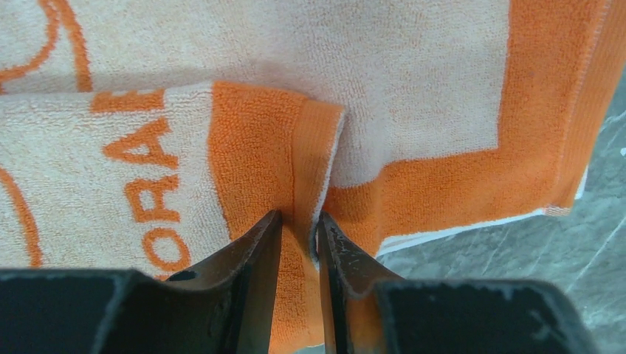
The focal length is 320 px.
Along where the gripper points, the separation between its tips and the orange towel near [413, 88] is 5 cm.
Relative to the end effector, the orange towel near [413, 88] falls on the right.
